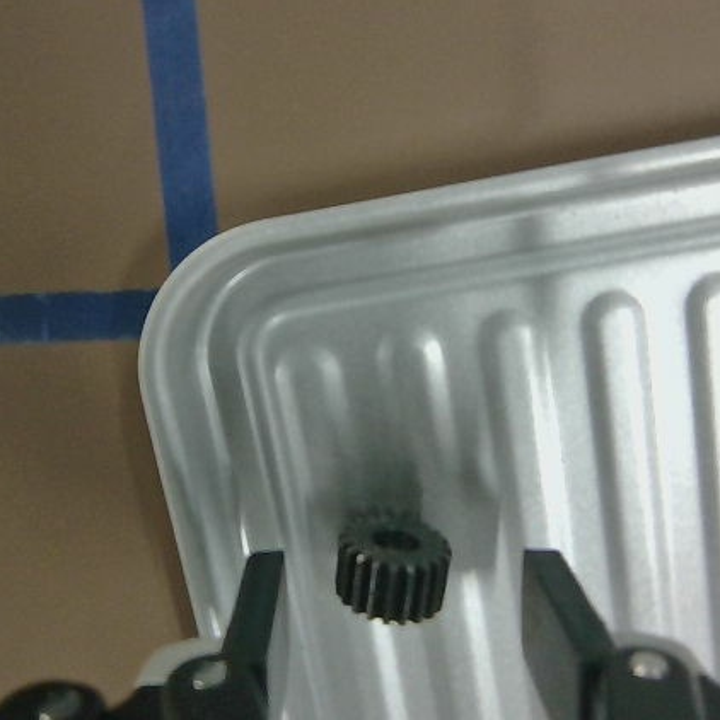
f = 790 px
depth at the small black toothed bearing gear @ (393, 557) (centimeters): 14.6
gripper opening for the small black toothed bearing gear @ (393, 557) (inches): 0.8
